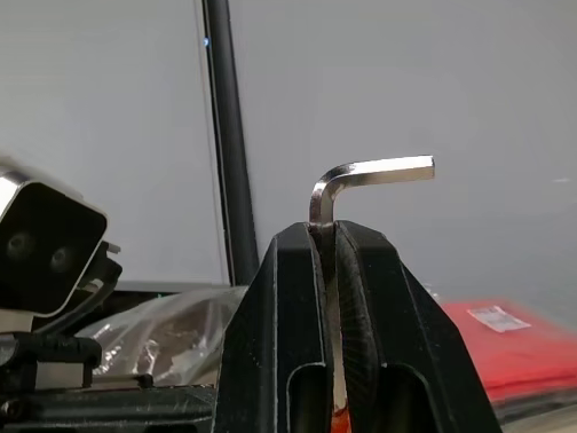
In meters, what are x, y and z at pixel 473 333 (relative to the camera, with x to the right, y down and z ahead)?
(0.206, 0.131, 0.505)

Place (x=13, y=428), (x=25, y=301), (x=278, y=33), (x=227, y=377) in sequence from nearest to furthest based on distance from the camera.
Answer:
(x=227, y=377)
(x=13, y=428)
(x=25, y=301)
(x=278, y=33)

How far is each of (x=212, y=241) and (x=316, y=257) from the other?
844mm

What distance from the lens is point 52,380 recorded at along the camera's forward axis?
12.6cm

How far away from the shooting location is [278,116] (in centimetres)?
84.1

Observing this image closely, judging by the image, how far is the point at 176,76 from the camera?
887mm

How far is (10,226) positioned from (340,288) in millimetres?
99

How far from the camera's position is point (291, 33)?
0.82 meters

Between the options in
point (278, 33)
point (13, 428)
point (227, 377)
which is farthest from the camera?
point (278, 33)

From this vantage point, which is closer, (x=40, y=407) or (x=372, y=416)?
(x=372, y=416)

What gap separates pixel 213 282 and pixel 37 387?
804mm

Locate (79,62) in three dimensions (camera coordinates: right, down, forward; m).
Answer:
(-0.430, -0.318, 0.920)

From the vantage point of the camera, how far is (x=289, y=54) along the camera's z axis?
2.699 ft

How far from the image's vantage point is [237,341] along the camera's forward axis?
6.4 centimetres

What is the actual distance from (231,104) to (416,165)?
2.658 feet

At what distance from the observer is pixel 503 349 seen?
0.46 m

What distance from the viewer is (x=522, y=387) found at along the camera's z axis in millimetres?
425

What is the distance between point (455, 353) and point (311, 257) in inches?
1.05

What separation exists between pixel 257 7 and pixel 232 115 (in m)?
0.20

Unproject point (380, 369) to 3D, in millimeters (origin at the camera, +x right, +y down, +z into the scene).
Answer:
(12, 21, 61)

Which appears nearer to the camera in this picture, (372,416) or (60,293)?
(372,416)

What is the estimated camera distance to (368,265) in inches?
2.94
